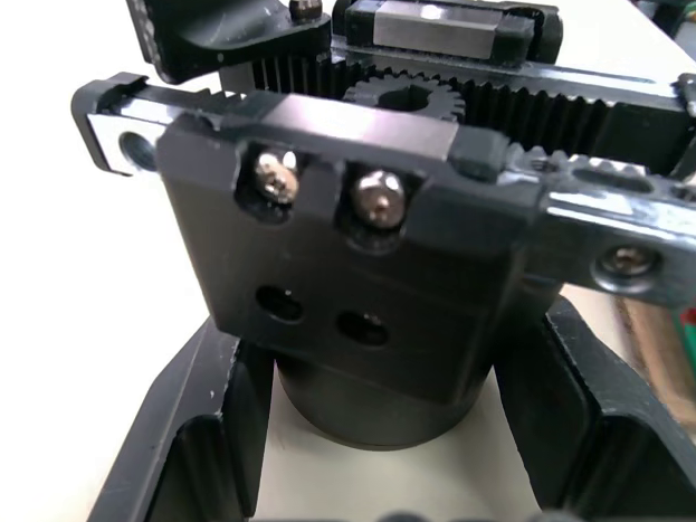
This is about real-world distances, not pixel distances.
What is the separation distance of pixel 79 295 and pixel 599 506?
117mm

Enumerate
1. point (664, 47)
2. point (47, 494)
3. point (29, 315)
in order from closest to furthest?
point (47, 494) < point (29, 315) < point (664, 47)

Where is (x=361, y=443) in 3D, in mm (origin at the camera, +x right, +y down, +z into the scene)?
(3, 36, 86)

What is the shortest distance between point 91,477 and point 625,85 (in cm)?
11.0

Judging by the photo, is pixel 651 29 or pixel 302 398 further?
pixel 651 29

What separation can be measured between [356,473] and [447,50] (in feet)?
0.248

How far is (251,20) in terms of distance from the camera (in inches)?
2.54

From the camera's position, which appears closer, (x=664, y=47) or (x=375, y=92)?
(x=375, y=92)

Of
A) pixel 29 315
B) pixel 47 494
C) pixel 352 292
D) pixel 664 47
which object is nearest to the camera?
pixel 352 292

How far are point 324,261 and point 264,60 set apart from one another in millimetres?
39

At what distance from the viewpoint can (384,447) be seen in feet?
0.283

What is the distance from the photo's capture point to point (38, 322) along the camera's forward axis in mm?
105

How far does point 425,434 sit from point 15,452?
80 millimetres

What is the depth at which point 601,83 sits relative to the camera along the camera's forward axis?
6.1 centimetres

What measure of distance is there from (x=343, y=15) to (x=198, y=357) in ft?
0.187

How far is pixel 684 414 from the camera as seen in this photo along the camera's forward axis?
92 mm

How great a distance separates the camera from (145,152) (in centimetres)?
6.0

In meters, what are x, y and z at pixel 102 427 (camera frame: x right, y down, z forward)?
(-0.050, 0.034, 0.088)

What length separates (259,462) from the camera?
7.3 cm

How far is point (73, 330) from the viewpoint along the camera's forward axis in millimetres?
104

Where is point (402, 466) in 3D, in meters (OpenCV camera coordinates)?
(0.011, 0.040, 0.085)

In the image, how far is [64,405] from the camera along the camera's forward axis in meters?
0.091

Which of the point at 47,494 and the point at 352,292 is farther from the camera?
the point at 47,494
